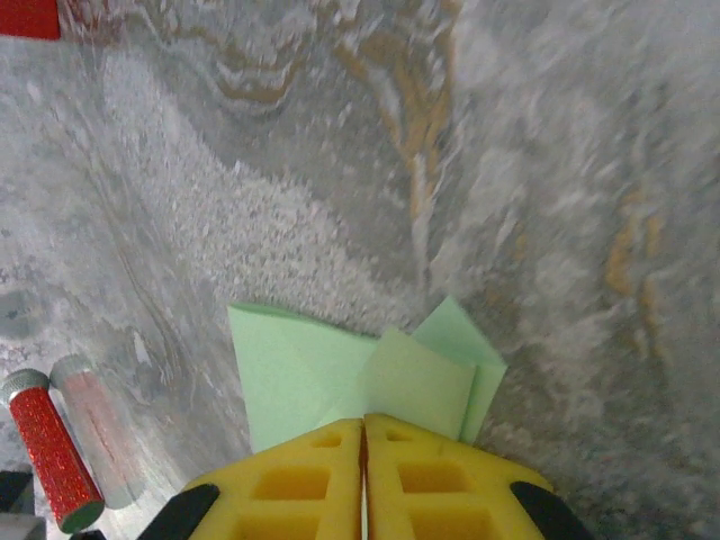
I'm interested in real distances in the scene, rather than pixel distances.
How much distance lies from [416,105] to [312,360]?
0.063m

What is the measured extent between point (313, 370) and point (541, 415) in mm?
56

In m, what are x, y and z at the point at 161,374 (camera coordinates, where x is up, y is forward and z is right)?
(-0.048, 0.201, -0.092)

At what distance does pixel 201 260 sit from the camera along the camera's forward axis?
142 mm

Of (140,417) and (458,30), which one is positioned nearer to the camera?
(458,30)

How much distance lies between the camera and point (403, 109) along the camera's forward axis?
0.236ft

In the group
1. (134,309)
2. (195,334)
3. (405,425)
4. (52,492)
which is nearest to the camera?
(405,425)

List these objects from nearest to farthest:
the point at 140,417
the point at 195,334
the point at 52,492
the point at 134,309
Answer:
1. the point at 195,334
2. the point at 134,309
3. the point at 140,417
4. the point at 52,492

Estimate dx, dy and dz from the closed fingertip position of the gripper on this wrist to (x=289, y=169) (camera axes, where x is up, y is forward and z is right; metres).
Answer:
(0.058, 0.004, -0.017)

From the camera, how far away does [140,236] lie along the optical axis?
0.180 m

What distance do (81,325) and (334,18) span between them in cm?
32.2

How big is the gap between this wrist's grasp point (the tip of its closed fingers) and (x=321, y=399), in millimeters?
18

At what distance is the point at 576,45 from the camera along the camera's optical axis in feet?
0.170

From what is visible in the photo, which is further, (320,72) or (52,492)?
(52,492)

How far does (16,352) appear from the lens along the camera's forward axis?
2.039ft

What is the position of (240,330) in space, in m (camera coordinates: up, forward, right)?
(-0.018, 0.129, -0.036)

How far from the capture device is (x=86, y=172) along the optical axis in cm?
22.0

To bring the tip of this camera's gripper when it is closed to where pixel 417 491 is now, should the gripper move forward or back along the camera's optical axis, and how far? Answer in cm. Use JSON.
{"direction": "back", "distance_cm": 2.0}

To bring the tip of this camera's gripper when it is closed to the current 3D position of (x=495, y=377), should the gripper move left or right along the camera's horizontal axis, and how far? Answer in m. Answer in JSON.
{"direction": "right", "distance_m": 0.020}

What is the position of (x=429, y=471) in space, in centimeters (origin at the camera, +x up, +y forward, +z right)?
(-3.3, 7.2, 1.1)

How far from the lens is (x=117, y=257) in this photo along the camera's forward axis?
211 mm

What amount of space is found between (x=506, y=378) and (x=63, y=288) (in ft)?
1.213

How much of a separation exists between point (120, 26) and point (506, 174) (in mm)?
151

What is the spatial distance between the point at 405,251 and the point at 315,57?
41 millimetres

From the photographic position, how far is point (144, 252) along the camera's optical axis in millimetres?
181

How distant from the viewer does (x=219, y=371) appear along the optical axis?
150mm

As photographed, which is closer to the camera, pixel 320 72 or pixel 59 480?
pixel 320 72
